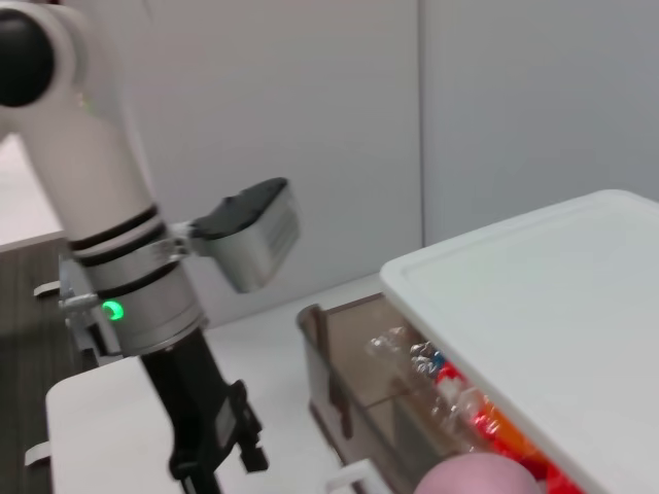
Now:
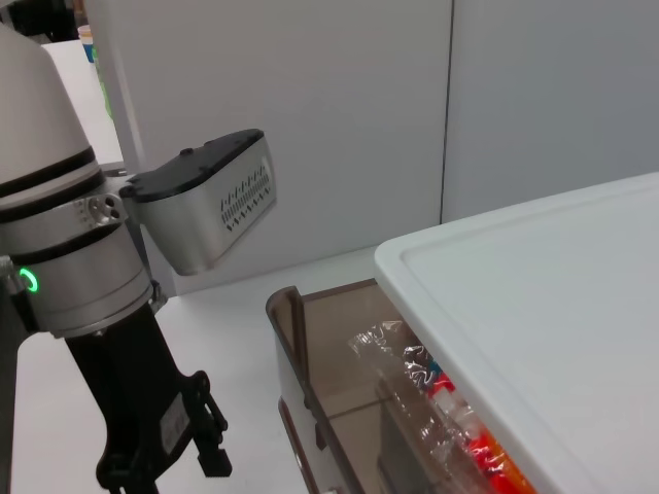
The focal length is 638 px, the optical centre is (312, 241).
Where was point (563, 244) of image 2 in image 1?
[530, 253]
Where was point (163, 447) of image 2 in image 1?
[219, 442]
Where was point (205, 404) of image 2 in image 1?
[244, 410]
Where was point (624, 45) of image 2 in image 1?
[570, 83]
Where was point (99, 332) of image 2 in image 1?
[169, 348]
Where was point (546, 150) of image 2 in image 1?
[512, 176]
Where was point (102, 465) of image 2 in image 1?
[173, 459]
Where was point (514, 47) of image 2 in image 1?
[476, 89]
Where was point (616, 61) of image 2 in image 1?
[564, 96]
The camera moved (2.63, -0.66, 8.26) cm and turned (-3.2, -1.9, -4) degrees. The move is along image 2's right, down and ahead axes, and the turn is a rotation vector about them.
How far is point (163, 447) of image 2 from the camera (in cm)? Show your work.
Same point in image 1: (219, 442)
Lens distortion: small
Without the rotation = (219, 442) rotated by (3.2, 1.9, 4) degrees = (230, 397)
Shift in x = 230 − 163 = 67 px
Pixels from centre = 230 − 312 = -82 px
Depth = (focal length × move right − pixels from centre × move ahead) ÷ shift = (638 × 2.63 − (-82) × 8.26) ÷ 67 = (1677.94 − (-677.32)) ÷ 67 = 2355.26 ÷ 67 = 35.2 cm
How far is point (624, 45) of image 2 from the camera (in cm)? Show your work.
Same point in image 1: (570, 83)
Lens distortion: small
Without the rotation = (570, 83) rotated by (3.2, 1.9, 4) degrees = (611, 62)
Shift in y = 62 − 45 = 17 px
Pixels from centre = 62 − 241 = -179 px
Depth = (focal length × move down − pixels from centre × move ahead) ÷ shift = (638 × (-0.66) − (-179) × 8.26) ÷ 17 = (-421.08 − (-1478.54)) ÷ 17 = 1057.46 ÷ 17 = 62.2 cm
